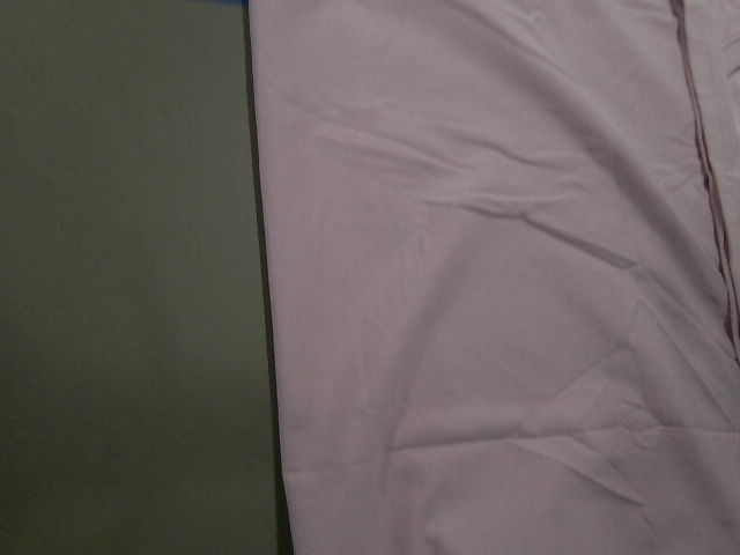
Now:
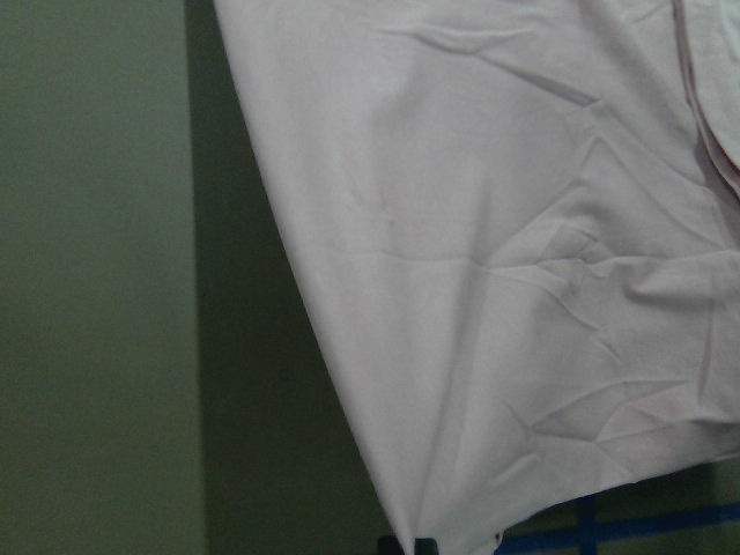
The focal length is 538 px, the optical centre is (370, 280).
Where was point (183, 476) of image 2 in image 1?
out of view
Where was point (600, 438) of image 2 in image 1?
out of view
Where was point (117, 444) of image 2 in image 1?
out of view
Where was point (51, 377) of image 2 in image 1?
out of view
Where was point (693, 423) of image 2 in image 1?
out of view
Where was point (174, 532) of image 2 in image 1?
out of view
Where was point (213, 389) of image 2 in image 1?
out of view
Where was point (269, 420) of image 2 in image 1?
out of view
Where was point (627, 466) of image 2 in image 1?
out of view
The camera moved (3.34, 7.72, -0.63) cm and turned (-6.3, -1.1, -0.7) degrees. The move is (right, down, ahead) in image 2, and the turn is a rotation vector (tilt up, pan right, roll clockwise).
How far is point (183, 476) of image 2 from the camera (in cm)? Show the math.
Match in image 1: out of view, so can't triangulate
Depth ≈ 22.8 cm
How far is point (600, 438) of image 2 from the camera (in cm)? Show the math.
Match in image 1: out of view, so can't triangulate
Depth ≈ 26.4 cm
